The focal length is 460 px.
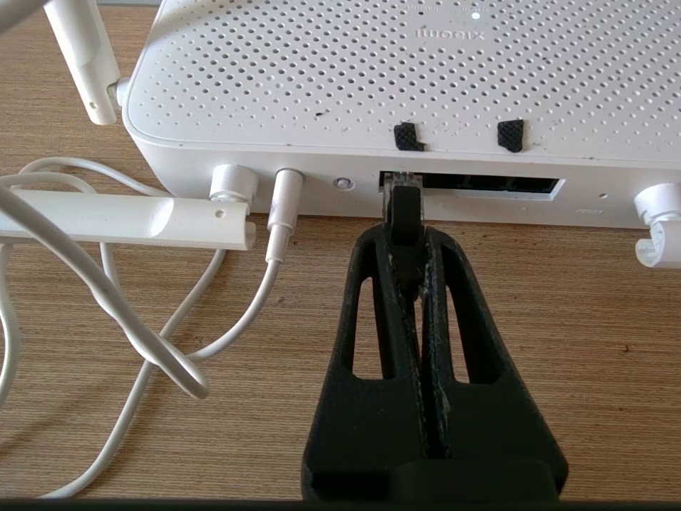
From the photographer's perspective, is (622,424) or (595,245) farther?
(595,245)

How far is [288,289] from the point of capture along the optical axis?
167 mm

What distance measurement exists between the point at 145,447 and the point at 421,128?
132 millimetres

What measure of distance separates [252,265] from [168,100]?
0.06 metres

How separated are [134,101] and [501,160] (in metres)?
0.12

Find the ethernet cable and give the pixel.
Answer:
[404, 212]

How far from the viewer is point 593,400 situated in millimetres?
141

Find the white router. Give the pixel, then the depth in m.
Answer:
[451, 78], 0.153 m

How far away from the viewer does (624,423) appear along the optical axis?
0.14 m

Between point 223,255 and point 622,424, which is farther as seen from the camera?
point 223,255

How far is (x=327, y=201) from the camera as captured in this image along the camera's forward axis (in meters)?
0.17

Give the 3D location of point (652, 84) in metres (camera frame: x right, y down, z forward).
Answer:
(0.105, -0.057, 0.147)

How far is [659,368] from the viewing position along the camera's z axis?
0.14 metres

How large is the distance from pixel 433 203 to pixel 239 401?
0.10 metres

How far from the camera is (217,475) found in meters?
0.14

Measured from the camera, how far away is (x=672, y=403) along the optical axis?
139 millimetres

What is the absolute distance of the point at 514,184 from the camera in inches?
6.08

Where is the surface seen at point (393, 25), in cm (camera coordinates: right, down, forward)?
(1.9, -8.3, 16.5)
